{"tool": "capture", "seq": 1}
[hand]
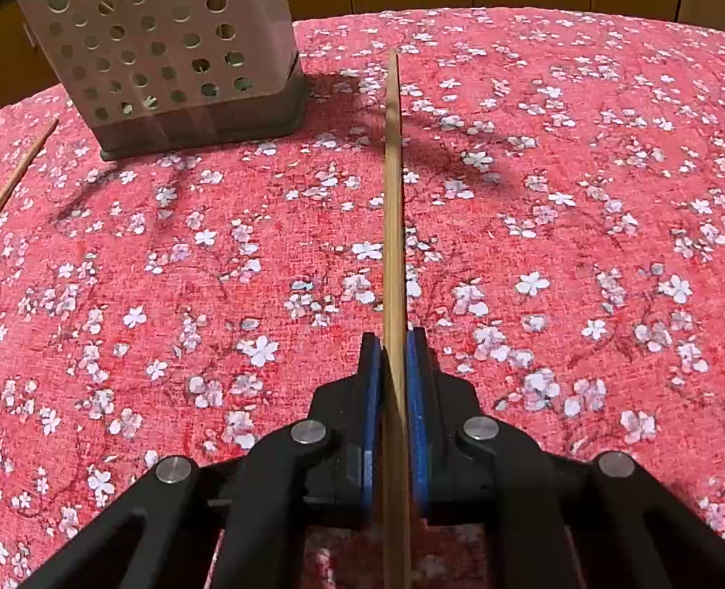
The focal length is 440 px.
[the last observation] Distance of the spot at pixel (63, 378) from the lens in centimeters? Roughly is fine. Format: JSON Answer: {"value_cm": 14}
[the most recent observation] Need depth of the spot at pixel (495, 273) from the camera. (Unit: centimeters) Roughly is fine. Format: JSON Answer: {"value_cm": 14}
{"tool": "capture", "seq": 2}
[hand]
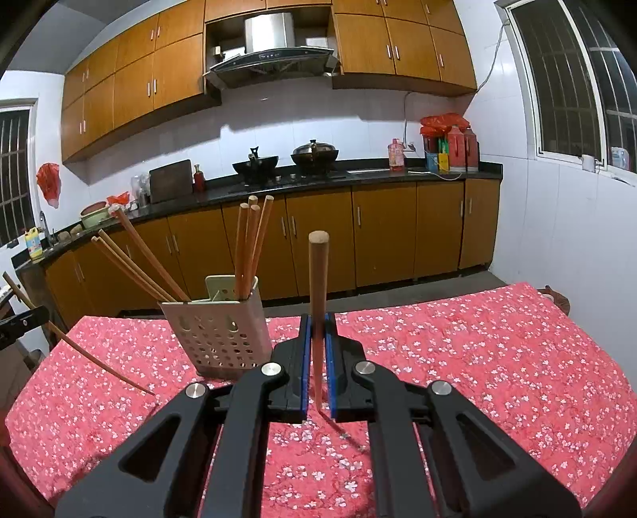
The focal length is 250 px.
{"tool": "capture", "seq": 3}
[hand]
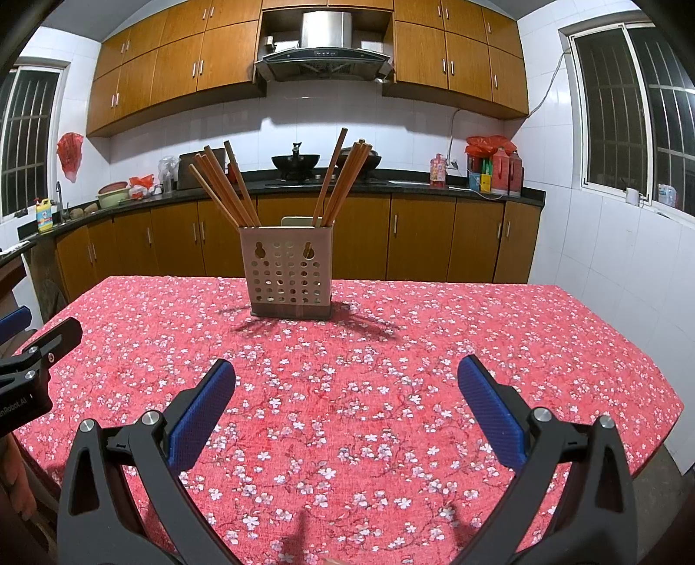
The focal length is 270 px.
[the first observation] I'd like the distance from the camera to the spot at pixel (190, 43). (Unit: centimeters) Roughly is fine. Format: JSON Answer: {"value_cm": 16}
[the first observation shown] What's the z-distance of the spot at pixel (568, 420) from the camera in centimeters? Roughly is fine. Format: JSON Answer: {"value_cm": 11}
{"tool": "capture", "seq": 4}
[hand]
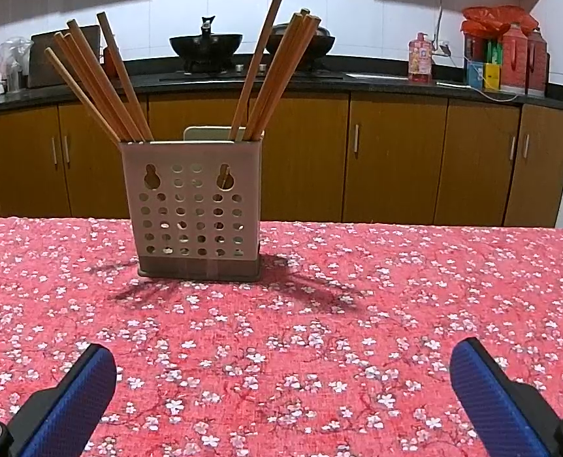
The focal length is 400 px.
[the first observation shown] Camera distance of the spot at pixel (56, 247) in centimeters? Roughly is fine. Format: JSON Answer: {"value_cm": 19}
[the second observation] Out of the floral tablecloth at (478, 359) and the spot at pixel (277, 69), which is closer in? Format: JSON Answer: {"value": "floral tablecloth at (478, 359)"}
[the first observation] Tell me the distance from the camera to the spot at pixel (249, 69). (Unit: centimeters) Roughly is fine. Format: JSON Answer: {"value_cm": 18}
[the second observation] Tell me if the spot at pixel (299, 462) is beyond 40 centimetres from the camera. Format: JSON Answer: {"value": false}
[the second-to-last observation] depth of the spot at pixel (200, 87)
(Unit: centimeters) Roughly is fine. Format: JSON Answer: {"value_cm": 123}
